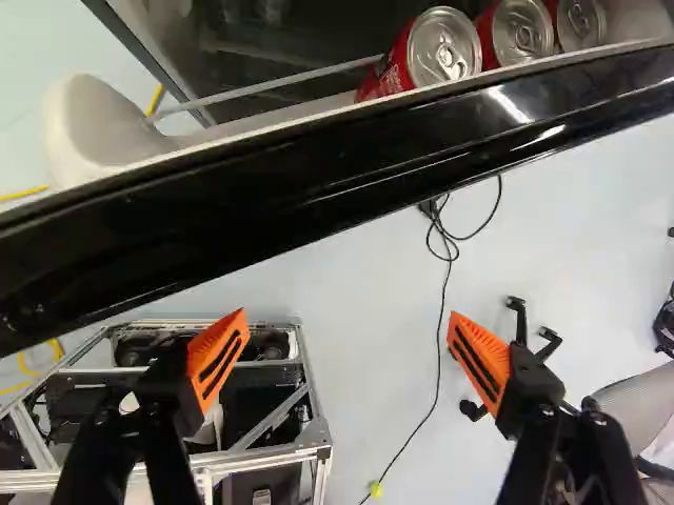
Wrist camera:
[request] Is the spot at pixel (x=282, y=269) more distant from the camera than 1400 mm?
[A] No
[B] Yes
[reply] [A]
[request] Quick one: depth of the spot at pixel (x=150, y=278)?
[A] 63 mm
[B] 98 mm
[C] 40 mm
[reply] [B]
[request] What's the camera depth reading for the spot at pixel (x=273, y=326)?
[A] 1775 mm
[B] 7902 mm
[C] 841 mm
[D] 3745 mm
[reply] [C]
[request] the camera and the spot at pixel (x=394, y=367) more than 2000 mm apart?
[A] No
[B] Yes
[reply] [A]
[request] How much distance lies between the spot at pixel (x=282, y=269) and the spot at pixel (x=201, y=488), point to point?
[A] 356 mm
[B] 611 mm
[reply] [B]
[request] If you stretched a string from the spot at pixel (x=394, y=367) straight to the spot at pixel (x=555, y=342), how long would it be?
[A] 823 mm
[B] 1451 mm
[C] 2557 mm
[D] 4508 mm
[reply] [A]
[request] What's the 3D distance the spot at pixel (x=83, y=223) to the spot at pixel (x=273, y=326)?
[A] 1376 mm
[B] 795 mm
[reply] [B]
